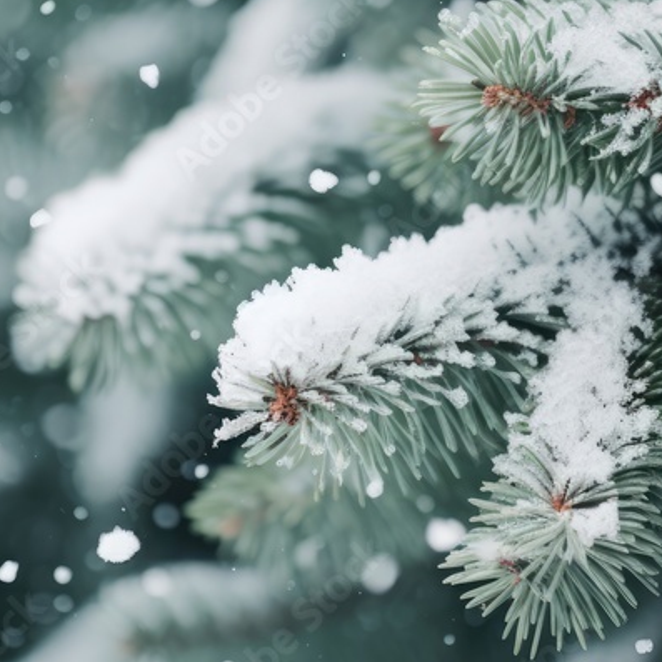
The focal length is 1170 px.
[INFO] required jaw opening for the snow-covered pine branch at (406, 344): 2.2 inches
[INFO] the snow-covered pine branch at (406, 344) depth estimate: 10.6 inches
